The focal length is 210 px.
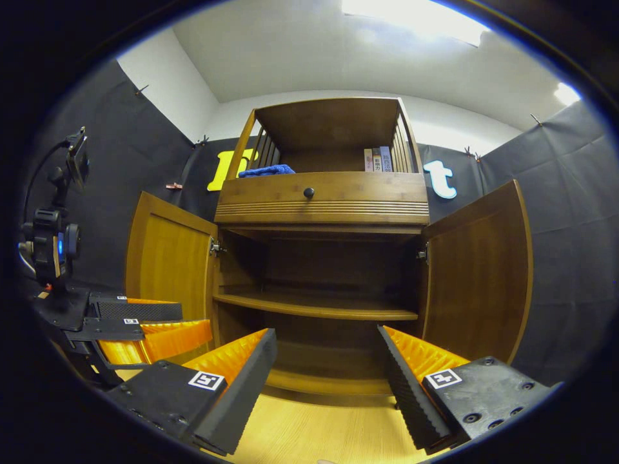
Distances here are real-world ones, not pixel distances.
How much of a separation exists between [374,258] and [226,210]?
0.528 metres

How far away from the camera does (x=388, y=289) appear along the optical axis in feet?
2.209

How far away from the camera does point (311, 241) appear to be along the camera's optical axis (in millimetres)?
774

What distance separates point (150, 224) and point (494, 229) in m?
0.563

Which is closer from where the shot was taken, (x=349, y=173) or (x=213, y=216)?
(x=349, y=173)

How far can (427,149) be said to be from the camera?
1026 millimetres

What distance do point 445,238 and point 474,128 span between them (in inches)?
79.96

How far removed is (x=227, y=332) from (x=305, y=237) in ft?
1.398

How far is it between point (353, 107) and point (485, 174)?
945mm

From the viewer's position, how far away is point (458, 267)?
0.275 m

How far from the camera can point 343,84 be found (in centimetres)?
158.7

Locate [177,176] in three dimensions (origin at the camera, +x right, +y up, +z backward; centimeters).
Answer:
(-80.2, 37.9, -102.1)

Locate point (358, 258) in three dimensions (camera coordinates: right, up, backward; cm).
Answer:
(17.8, -11.0, -72.4)

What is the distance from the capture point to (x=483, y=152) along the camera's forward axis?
94.4cm

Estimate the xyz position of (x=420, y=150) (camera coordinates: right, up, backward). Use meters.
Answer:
(0.665, 0.572, -1.030)

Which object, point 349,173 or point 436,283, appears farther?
point 349,173

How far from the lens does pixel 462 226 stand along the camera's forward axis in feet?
0.885

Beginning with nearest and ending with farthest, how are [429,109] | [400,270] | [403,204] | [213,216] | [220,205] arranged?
[403,204]
[220,205]
[400,270]
[213,216]
[429,109]

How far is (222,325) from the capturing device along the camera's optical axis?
20.30 inches

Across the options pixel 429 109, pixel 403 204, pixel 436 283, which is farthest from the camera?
pixel 429 109

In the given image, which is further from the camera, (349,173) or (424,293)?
(349,173)

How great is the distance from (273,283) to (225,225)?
34.2cm

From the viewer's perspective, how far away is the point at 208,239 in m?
0.491
